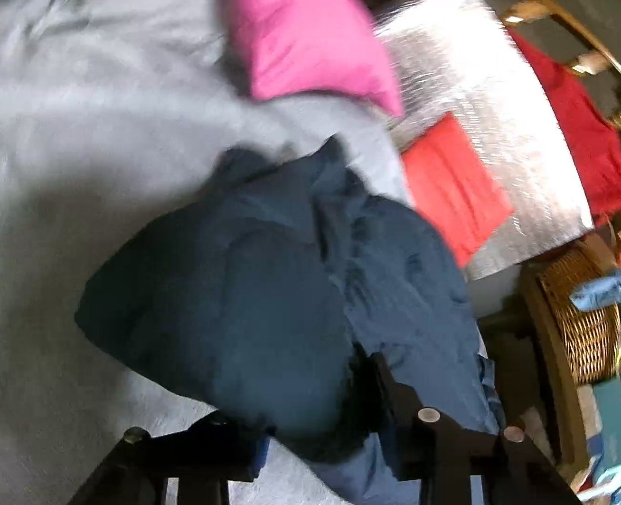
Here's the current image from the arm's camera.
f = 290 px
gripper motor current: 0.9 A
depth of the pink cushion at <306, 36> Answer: 0.302 metres.
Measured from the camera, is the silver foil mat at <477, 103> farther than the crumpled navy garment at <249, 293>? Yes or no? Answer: Yes.
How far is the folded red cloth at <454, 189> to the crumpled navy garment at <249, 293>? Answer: 0.854 metres.
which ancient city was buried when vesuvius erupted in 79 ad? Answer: pompeii was buried by that eruption, along with nearby herculaneum.
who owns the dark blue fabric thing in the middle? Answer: i can't tell who it belongs to from a photo.
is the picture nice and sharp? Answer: not really, it looks a bit soft and blurry, especially toward the edges.
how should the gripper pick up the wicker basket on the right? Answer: grip it gently by a sturdy part of the rim and keep it level so nothing inside spills.
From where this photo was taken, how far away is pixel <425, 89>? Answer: 0.790 metres.
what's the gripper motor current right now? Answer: it's 0.9 A
